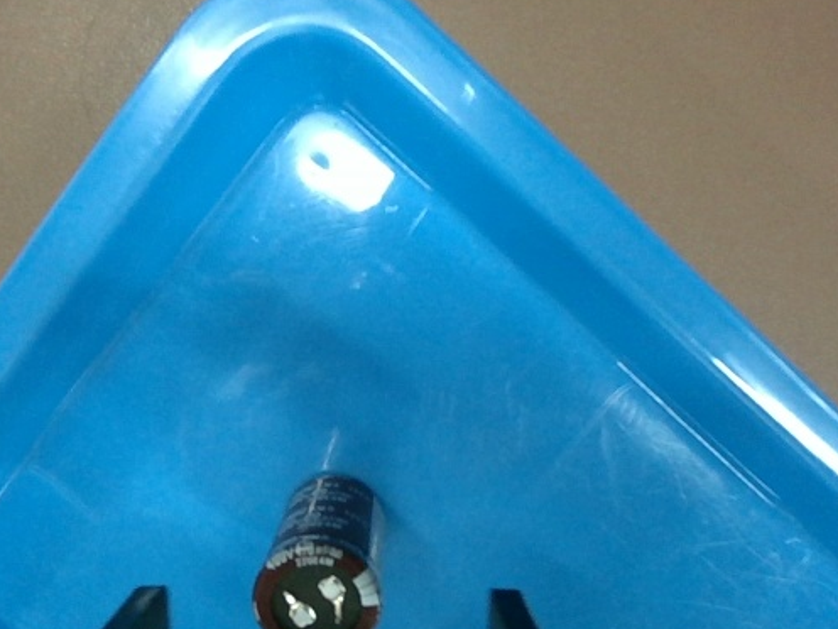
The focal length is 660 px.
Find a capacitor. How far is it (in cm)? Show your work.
Position in the image: (325, 558)
Endpoints: (262, 566), (372, 566)
Span in the image = 372 - 262 = 110 px
Real span ~ 2.6 cm
Depth = focal length * real span / span in the image = 660 * 2.6 / 110 = 15.6 cm
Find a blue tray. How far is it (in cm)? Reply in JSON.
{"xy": [75, 313], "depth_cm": 17.1}
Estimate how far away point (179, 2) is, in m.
0.17
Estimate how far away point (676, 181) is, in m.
0.17
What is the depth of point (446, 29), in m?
0.17
